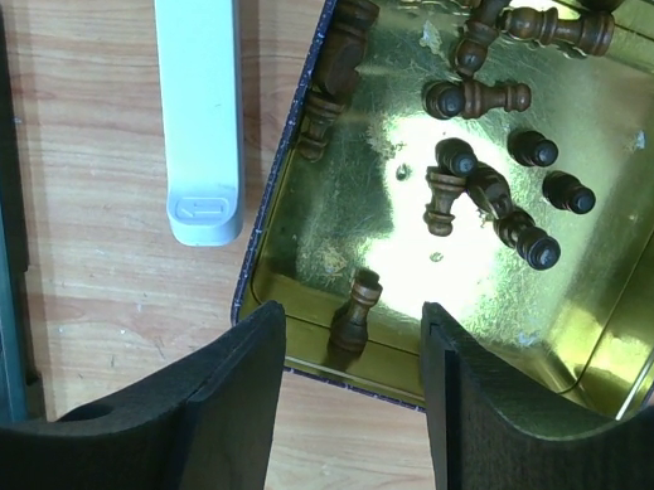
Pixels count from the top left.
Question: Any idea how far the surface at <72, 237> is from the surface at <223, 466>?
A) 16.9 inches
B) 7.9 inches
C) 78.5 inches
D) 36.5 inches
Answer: B)

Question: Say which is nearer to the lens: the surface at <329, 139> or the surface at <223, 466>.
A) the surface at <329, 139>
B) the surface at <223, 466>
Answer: B)

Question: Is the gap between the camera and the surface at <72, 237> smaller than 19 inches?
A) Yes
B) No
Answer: A)

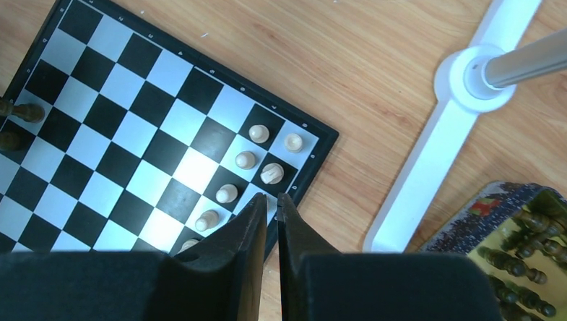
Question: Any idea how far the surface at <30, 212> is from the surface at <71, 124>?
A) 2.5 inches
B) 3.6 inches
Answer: B)

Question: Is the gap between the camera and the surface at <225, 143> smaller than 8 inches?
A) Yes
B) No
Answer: B)

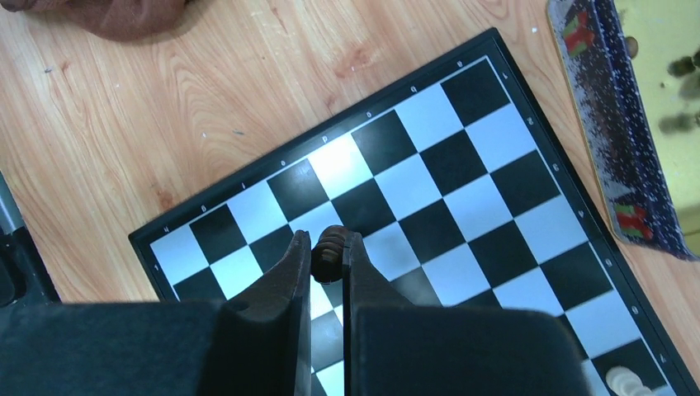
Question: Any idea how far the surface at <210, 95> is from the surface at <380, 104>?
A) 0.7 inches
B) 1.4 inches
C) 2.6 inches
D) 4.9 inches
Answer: D)

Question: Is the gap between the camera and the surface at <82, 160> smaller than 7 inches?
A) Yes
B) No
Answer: B)

